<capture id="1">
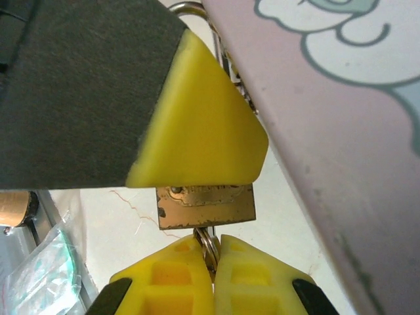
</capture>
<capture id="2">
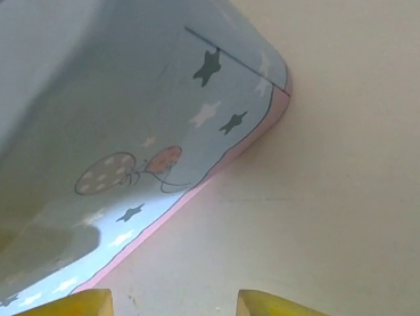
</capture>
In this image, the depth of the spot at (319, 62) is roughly 10.9 centimetres.
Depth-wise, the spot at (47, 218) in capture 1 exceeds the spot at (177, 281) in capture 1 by 20.4 centimetres.
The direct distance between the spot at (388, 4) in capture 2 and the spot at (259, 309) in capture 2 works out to 7.2 centimetres.
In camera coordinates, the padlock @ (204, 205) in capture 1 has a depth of 7.8 centimetres.
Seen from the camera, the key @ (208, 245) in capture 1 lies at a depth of 8.1 centimetres.
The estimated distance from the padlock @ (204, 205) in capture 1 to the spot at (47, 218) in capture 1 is 27.0 centimetres.
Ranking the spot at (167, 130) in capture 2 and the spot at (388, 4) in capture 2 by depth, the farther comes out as the spot at (388, 4) in capture 2.
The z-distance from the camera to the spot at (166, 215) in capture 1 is 7.7 centimetres.
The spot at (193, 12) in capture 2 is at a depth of 6.0 centimetres.
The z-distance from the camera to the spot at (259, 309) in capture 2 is 8.2 centimetres.
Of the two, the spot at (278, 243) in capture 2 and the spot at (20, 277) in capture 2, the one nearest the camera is the spot at (20, 277) in capture 2.
